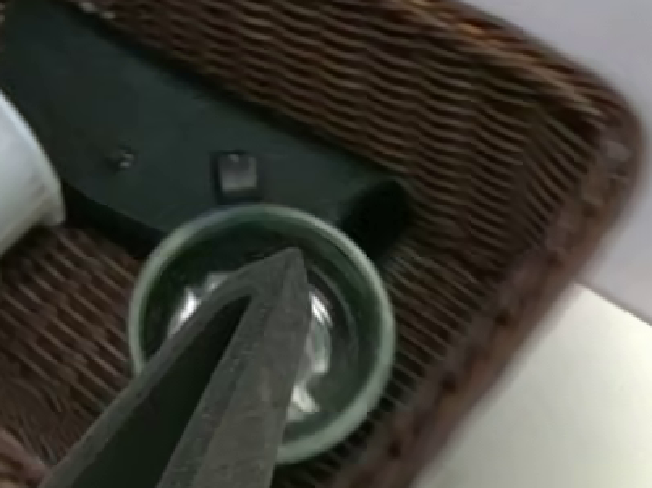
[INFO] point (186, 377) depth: 106 mm
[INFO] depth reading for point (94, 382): 382 mm
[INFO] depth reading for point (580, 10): 313 mm
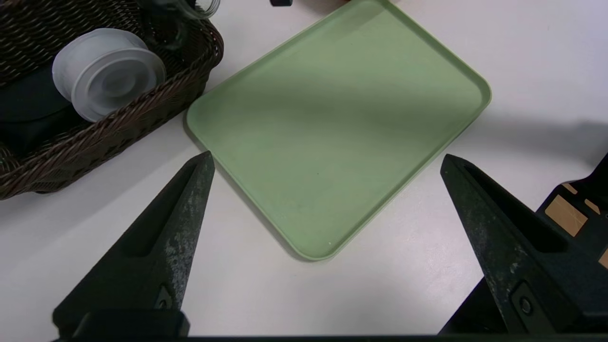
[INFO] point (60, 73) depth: 311 mm
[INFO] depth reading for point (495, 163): 422 mm
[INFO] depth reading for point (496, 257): 89 mm
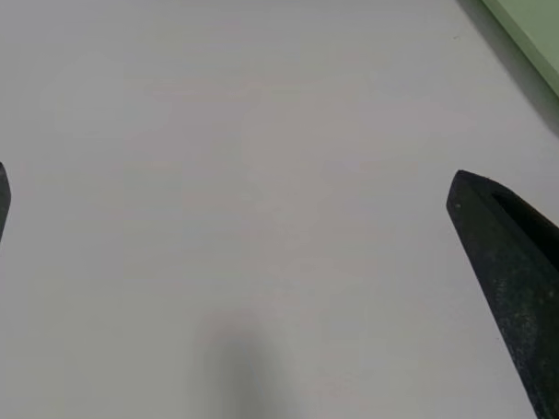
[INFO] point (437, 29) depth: 347 mm
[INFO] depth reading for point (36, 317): 195 mm
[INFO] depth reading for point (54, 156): 254 mm
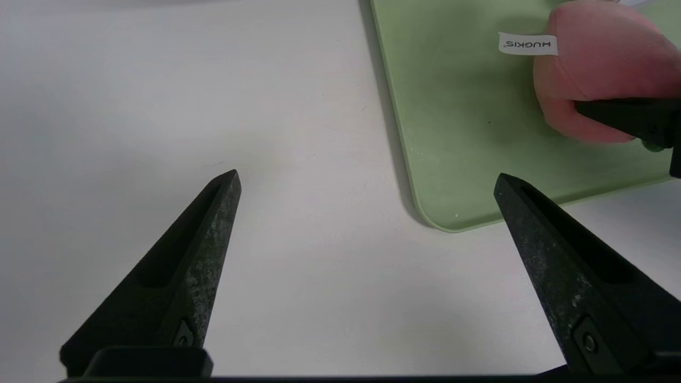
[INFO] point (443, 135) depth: 296 mm
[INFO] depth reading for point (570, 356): 81 mm
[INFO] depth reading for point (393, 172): 289 mm
